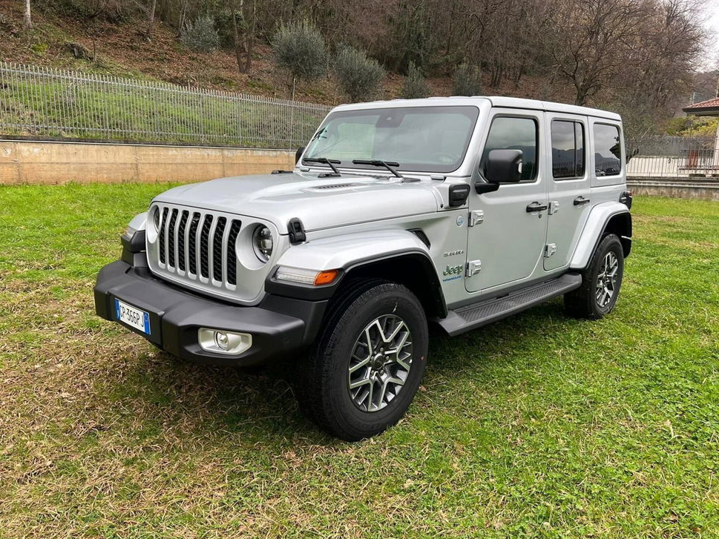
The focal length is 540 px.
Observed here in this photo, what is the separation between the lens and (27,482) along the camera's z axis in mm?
2557

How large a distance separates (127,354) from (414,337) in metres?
2.22

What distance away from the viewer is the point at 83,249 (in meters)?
6.69

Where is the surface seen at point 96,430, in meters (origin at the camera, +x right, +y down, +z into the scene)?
(-1.48, 0.91, 3.01)

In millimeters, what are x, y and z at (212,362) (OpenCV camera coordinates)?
(-707, 446, 2571)

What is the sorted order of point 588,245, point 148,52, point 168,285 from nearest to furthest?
point 168,285, point 588,245, point 148,52

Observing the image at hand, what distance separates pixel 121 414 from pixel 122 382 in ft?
1.39

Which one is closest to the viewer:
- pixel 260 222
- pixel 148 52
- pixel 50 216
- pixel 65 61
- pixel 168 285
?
pixel 260 222

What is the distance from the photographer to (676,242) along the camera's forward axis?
9.24 meters

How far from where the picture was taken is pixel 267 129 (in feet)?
49.3

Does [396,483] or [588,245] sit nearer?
[396,483]

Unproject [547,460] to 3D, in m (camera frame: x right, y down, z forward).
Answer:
(1.01, 1.03, 2.89)

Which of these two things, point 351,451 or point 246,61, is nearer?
point 351,451

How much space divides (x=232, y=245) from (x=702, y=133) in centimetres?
4272

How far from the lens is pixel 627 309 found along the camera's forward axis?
5.44 metres

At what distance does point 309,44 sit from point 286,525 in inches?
798

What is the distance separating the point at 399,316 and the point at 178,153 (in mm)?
11486

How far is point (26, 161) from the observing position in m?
10.7

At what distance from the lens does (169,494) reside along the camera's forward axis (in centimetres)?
253

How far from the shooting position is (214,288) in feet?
9.33

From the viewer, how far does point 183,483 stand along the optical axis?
261 centimetres

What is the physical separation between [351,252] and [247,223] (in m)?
0.54

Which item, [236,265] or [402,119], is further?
[402,119]
